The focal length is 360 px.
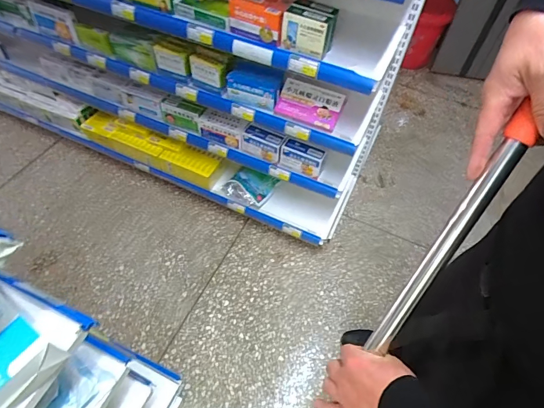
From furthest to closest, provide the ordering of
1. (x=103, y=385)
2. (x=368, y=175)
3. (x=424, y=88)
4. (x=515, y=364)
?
1. (x=424, y=88)
2. (x=368, y=175)
3. (x=103, y=385)
4. (x=515, y=364)

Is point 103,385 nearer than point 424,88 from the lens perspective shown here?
Yes

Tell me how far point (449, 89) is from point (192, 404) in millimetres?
2137

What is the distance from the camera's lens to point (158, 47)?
3.167ft

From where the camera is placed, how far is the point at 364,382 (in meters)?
0.406

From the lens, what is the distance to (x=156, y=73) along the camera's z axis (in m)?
1.028

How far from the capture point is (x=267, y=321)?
3.923 feet

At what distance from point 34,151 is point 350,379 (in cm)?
160.6

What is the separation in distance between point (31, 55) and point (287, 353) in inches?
56.09

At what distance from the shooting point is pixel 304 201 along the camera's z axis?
51.67 inches

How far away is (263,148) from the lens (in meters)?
1.116

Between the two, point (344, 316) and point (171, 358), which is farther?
point (344, 316)

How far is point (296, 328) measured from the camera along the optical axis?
118.4 centimetres

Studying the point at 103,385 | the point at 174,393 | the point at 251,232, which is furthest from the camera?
the point at 251,232

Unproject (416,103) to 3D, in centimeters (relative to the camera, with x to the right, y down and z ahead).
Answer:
(82.9, -57.9, 206.2)

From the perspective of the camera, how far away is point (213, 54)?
965mm

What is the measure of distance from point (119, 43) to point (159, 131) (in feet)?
1.048

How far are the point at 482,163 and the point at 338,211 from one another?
93.1 cm

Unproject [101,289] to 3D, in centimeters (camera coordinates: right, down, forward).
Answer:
(-58.5, 29.3, 122.8)

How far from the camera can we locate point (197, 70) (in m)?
0.979

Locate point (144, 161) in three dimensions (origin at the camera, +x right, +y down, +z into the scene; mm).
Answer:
(-478, -159, 1341)

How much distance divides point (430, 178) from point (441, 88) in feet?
2.771

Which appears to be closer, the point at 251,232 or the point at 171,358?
the point at 171,358
